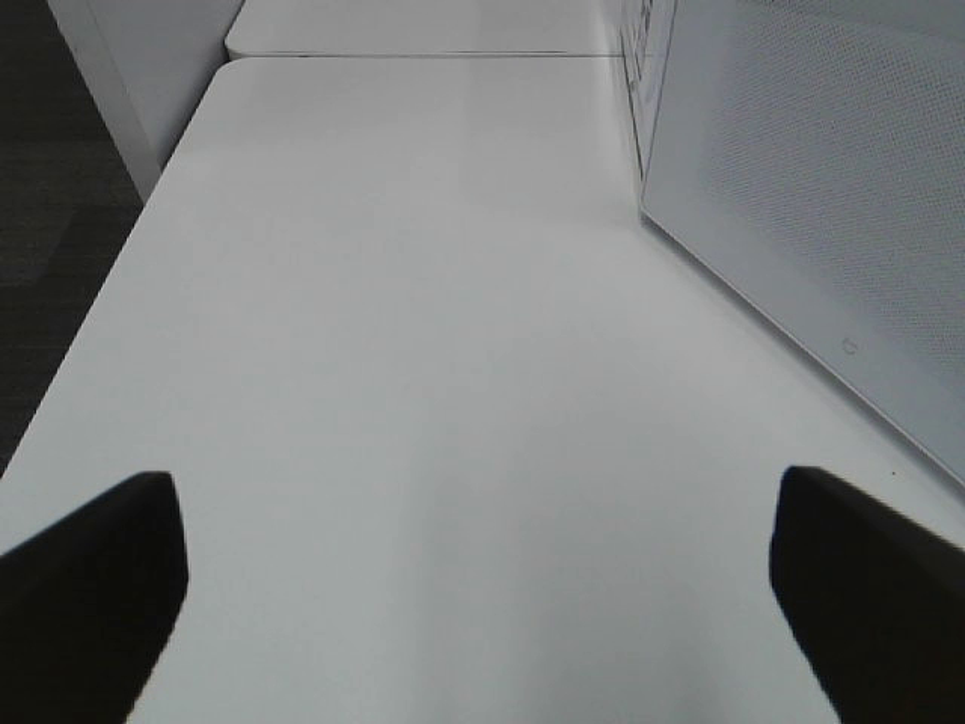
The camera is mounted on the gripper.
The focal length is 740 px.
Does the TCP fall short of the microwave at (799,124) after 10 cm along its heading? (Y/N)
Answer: Y.
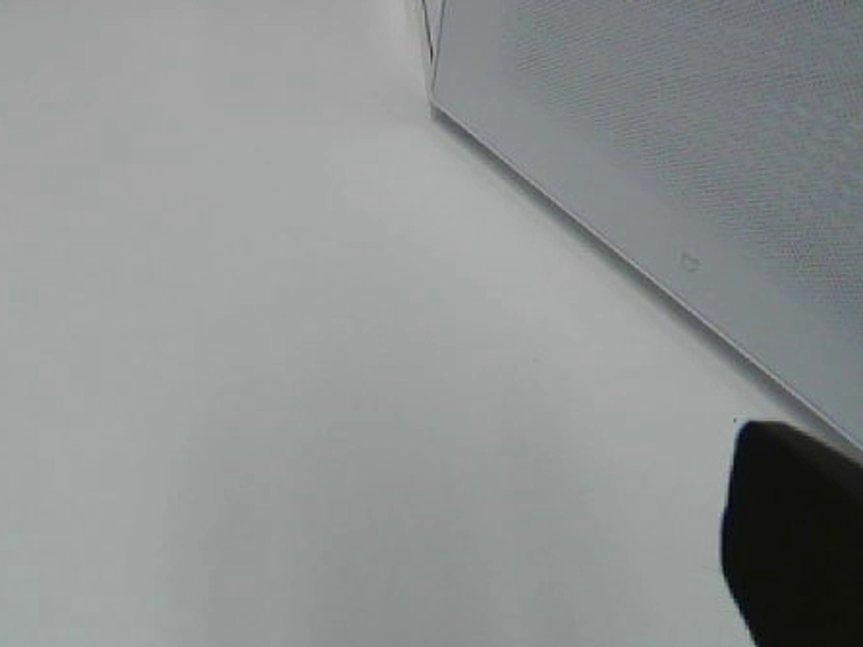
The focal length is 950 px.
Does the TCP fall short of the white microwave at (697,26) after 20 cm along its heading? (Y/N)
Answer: Y.
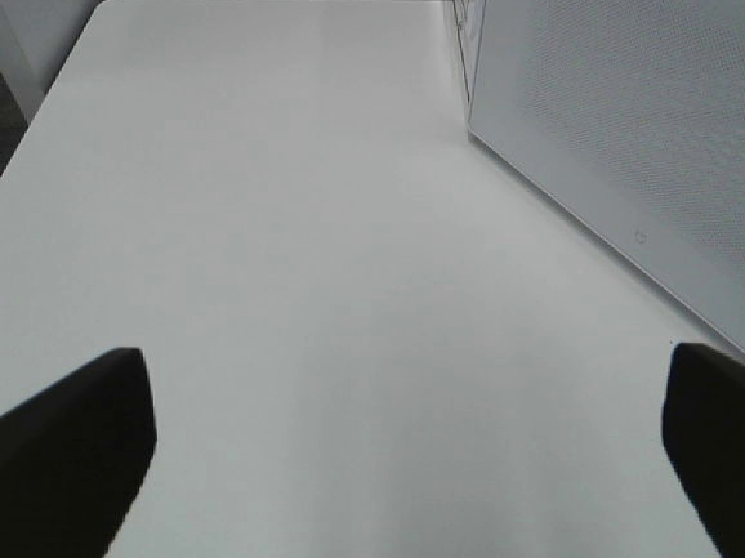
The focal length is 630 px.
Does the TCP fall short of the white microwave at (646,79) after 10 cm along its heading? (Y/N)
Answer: Y.
